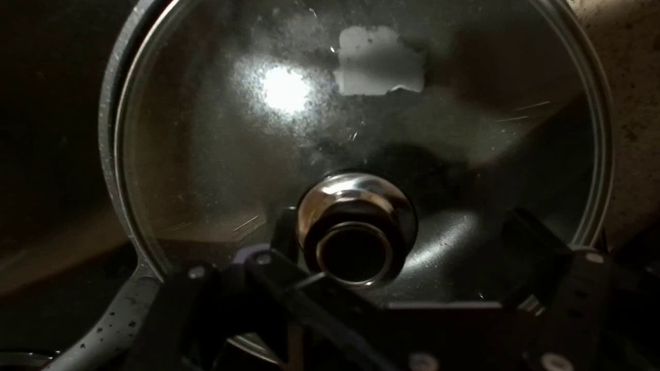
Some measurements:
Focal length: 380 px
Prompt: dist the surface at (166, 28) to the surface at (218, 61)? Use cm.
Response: 3 cm or so.

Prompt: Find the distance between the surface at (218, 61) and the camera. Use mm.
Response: Close to 175 mm.

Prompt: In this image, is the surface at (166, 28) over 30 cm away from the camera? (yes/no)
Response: No.

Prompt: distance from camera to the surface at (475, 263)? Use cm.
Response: Roughly 22 cm.

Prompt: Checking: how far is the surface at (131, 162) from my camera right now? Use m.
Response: Around 0.20 m.

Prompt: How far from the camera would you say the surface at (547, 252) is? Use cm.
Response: I'd estimate 13 cm.

